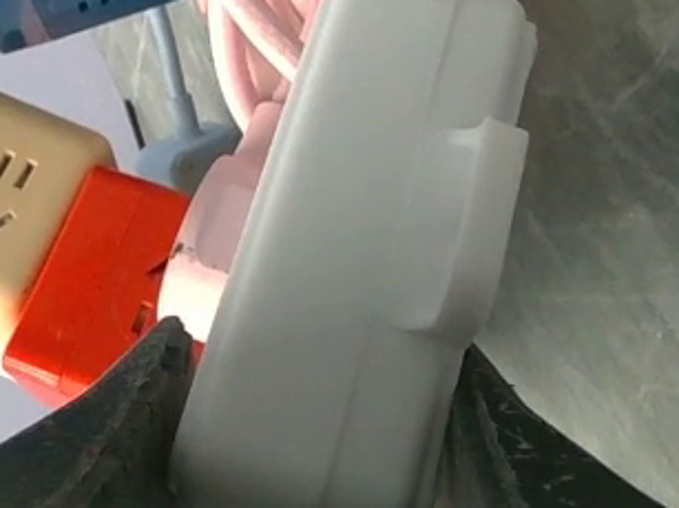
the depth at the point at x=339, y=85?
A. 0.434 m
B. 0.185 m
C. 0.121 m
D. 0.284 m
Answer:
C.
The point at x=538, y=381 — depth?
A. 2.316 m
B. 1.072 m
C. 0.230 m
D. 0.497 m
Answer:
C.
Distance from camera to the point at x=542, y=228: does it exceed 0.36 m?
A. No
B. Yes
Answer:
A.
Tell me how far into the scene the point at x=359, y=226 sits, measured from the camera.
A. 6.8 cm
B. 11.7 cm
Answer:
B.
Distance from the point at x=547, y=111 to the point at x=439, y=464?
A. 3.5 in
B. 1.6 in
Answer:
A.
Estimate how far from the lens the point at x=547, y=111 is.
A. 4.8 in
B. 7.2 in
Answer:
B.
